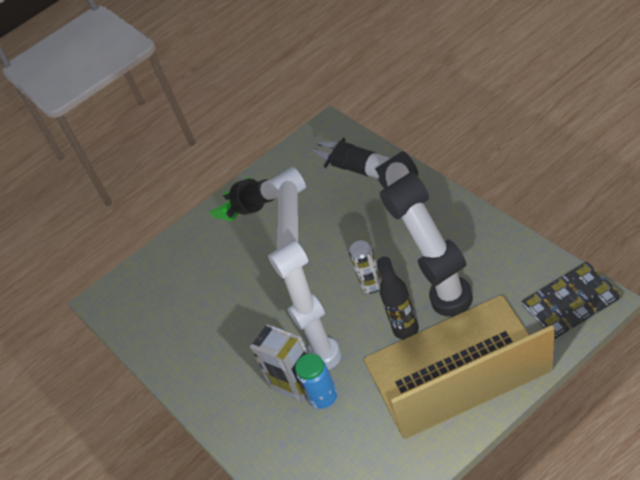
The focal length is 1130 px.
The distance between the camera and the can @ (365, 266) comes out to 2.53 metres.
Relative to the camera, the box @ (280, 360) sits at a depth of 2.34 metres.
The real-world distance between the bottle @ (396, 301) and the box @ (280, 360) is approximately 0.28 metres.
